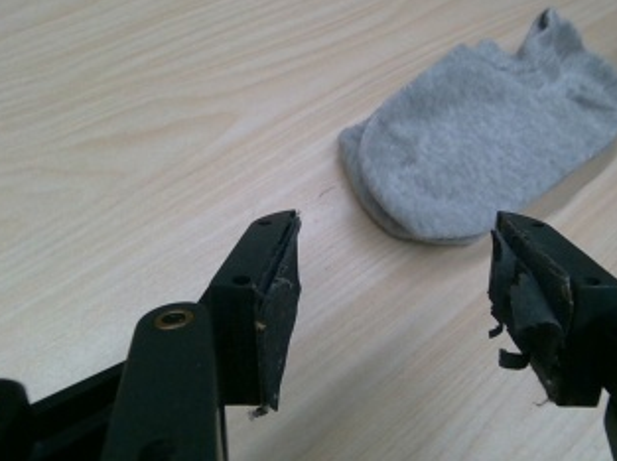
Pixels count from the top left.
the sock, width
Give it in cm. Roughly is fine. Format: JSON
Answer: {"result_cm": 8}
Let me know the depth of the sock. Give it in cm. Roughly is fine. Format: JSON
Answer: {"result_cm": 19}
